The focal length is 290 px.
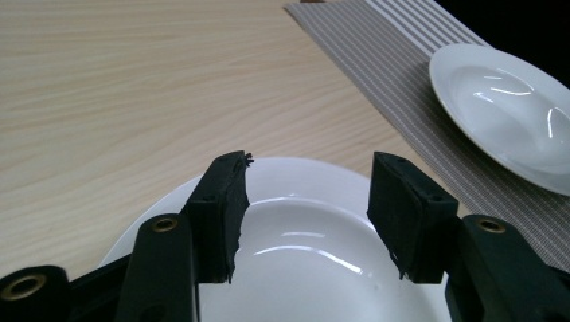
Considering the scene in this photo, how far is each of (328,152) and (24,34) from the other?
0.29m

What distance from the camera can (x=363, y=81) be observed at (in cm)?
33.0

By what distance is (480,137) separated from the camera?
30.9 cm

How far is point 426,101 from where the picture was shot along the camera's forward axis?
0.34 metres

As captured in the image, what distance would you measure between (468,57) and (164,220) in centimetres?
41.3

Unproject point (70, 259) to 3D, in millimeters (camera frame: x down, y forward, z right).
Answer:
(58, 170, -126)

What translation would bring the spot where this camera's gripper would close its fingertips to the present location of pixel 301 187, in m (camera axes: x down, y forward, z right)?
(0.009, 0.073, 0.001)

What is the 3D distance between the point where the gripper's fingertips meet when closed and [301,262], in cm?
9.3

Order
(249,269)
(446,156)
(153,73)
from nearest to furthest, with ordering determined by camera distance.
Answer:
(249,269)
(153,73)
(446,156)

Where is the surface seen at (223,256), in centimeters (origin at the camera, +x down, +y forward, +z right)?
(2.3, 7.0, -1.5)

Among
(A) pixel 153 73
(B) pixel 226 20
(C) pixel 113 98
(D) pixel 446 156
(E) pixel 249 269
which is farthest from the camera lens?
(B) pixel 226 20

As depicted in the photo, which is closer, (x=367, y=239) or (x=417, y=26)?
(x=367, y=239)

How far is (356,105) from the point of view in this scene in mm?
305

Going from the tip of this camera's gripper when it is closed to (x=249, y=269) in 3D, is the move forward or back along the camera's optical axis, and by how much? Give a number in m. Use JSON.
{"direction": "forward", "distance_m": 0.063}

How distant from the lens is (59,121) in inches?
8.58

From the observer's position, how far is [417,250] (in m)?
0.07

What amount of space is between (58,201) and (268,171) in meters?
0.14

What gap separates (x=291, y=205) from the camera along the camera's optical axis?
0.600 feet

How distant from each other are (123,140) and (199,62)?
11.3cm

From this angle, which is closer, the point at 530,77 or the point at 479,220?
the point at 479,220

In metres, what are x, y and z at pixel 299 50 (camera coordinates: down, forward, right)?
(-0.128, 0.336, 0.016)

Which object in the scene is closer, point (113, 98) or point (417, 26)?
point (113, 98)

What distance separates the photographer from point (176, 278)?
0.05m

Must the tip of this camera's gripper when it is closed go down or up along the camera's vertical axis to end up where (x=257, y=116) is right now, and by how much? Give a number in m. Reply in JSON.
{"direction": "up", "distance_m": 0.049}

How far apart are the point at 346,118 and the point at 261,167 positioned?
138 mm

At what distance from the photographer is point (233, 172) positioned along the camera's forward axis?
3.04 inches

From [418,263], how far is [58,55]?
316 millimetres
